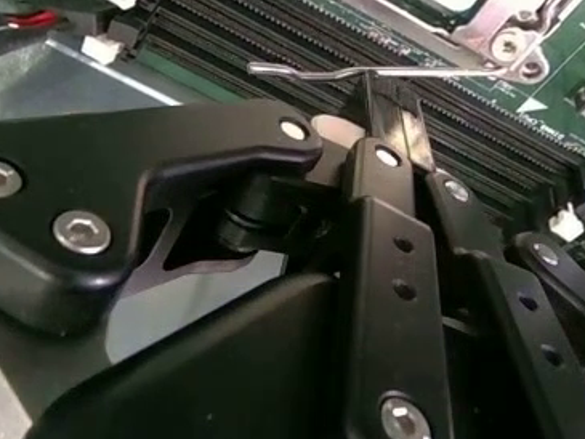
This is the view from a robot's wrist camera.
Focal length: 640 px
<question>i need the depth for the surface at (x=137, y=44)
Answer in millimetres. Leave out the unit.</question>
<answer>170</answer>
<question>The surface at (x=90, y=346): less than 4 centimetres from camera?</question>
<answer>no</answer>
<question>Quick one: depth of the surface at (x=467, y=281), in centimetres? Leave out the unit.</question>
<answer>10.1</answer>
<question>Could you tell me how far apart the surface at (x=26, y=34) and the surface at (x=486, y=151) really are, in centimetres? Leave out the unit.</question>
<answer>13.2</answer>
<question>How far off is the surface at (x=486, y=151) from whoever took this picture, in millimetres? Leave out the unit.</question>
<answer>190</answer>
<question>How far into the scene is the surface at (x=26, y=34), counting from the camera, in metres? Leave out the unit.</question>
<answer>0.152</answer>
